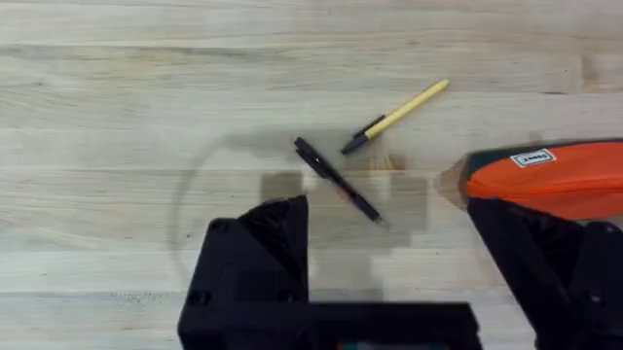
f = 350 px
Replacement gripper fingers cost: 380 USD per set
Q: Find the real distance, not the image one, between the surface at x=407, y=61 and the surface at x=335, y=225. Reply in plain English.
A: I get 20.5 cm.
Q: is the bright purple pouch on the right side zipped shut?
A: The pouch on the right is orange with a dark end, not purple.
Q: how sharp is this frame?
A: It's a bit soft and low-res, so fine detail is blurry.
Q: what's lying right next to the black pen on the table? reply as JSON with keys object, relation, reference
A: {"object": "yellow pen", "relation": "next to", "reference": "black pen"}
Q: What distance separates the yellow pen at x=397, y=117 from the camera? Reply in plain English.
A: About 40.2 cm.
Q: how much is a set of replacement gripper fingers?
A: A set of replacement gripper fingers costs 380 USD.
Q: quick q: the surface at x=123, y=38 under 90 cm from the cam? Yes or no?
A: Yes
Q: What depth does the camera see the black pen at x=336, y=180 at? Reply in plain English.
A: I'd estimate 40.7 cm.
